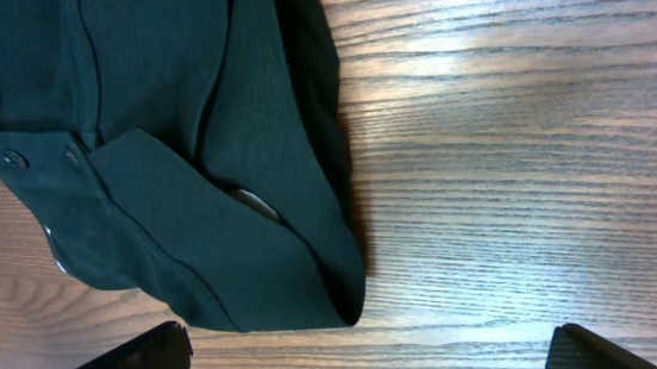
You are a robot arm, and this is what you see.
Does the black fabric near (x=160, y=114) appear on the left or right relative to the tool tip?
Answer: Left
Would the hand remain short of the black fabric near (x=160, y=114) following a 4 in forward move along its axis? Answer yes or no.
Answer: Yes
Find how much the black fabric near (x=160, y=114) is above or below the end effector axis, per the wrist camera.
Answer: 1.2 in up
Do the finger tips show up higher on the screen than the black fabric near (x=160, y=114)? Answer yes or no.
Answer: No
